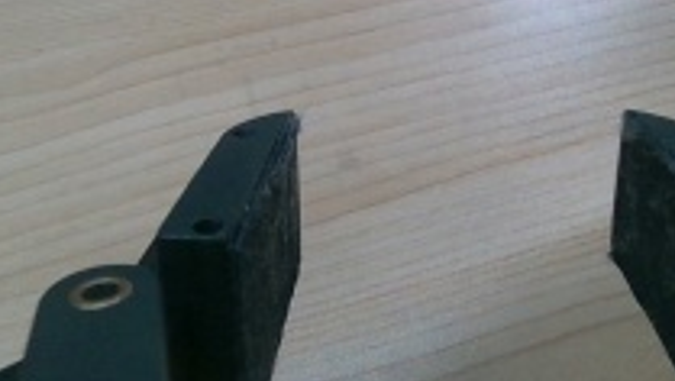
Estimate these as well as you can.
In camera coordinates, point (1, 324) has a depth of 164mm.
The distance from the camera to point (385, 172) is 184mm.
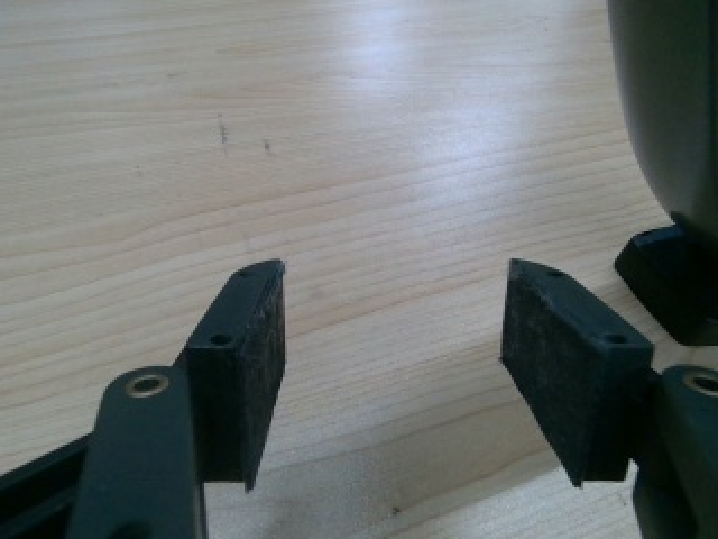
In camera coordinates, point (43, 337) has a depth of 169mm.
The distance from the camera to point (196, 320) is 177mm.
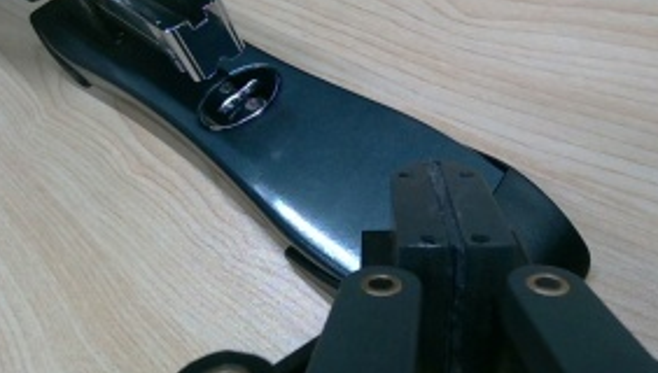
In camera coordinates, point (495, 334) has a depth of 71mm.
The distance from the camera to point (635, 113) is 133mm.
